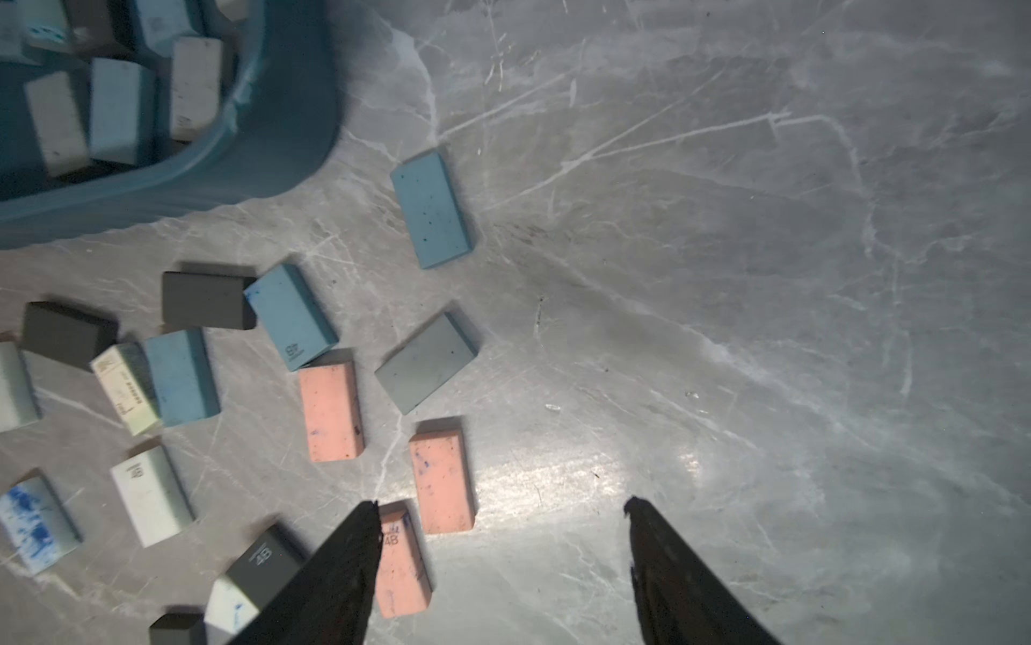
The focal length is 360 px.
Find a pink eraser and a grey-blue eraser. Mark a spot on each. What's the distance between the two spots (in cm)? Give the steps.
Pink eraser: at (334, 437), depth ≈ 17.8 cm
Grey-blue eraser: at (438, 234), depth ≈ 16.7 cm
Gap across the image ≈ 10.5 cm
Depth gap = 17.8 - 16.7 = 1.1 cm
Distance = √(gap across the image² + depth gap²) = √(10.5² + 1.1²) = 10.6 cm
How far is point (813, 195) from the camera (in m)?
0.16
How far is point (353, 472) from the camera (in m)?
0.19
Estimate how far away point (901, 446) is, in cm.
16.1
